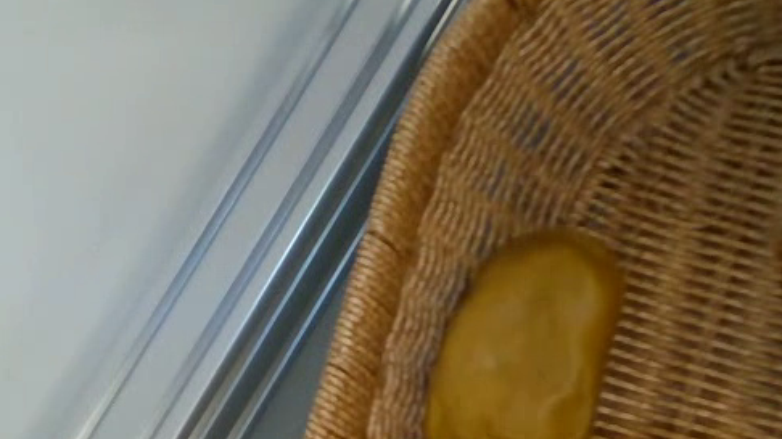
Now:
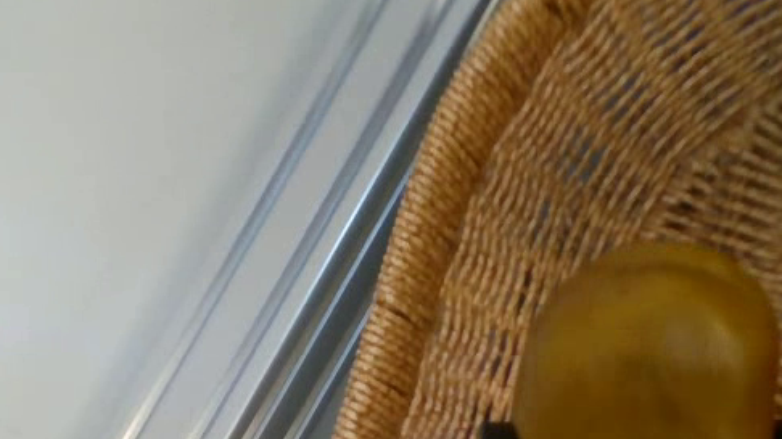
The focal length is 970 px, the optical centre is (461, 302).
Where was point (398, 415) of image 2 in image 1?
[384, 329]
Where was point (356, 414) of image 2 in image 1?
[352, 323]
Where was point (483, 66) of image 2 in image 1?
[457, 45]
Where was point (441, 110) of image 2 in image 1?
[422, 78]
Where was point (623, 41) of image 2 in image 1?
[566, 33]
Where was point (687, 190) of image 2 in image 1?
[618, 156]
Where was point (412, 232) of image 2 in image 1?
[398, 176]
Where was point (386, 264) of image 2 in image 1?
[377, 201]
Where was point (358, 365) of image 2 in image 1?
[353, 284]
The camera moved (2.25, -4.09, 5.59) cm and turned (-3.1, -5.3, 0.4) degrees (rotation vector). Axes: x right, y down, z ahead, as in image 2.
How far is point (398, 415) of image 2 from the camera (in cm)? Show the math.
Match in image 1: (384, 329)
Lens distortion: small
Without the rotation = (384, 329) rotated by (3.1, 5.3, -0.4) degrees = (474, 277)
Parallax in y = 277 − 415 = -138 px
Pixels from centre = 277 − 302 = -25 px
Depth = (focal length × move down − pixels from centre × move ahead) / parallax = (970 × (-4.09) − (-25) × 5.59) / (-138) = (-3967.3 − (-139.75)) / (-138) = -3827.55 / (-138) = 27.7 cm
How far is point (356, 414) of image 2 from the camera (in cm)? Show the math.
Match in image 1: (352, 323)
Lens distortion: small
Without the rotation = (352, 323) rotated by (3.1, 5.3, -0.4) degrees = (442, 271)
Parallax in y = 271 − 414 = -143 px
Pixels from centre = 271 − 302 = -31 px
Depth = (focal length × move down − pixels from centre × move ahead) / parallax = (970 × (-4.09) − (-31) × 5.59) / (-143) = (-3967.3 − (-173.29)) / (-143) = -3794.01 / (-143) = 26.5 cm
